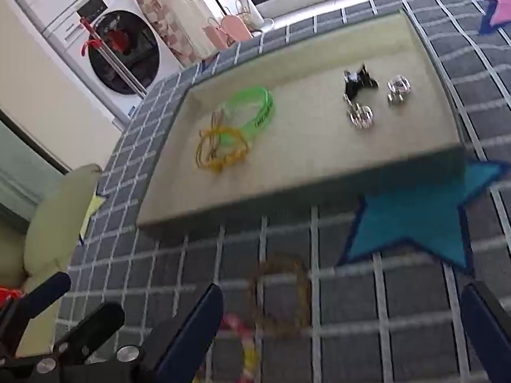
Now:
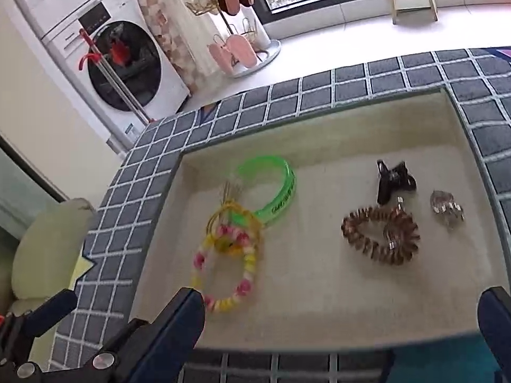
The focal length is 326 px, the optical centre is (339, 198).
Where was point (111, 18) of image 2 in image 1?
[108, 8]
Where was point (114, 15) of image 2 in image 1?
[111, 6]
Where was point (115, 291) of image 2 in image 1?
[127, 211]
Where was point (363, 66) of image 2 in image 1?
[341, 10]
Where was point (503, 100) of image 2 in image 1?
[458, 19]
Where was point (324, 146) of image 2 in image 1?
[307, 65]
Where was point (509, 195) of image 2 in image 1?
[462, 80]
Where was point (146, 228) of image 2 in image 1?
[153, 157]
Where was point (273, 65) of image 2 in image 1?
hidden
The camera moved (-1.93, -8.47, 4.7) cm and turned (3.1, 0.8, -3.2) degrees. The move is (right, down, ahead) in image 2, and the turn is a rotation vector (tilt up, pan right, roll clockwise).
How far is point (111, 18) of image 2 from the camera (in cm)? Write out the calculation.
In image 1: (108, 8)
Lens distortion: too large to triangulate
Estimated depth ≈ 114.1 cm
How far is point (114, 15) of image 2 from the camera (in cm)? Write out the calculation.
In image 1: (111, 6)
Lens distortion: too large to triangulate
Estimated depth ≈ 115.8 cm
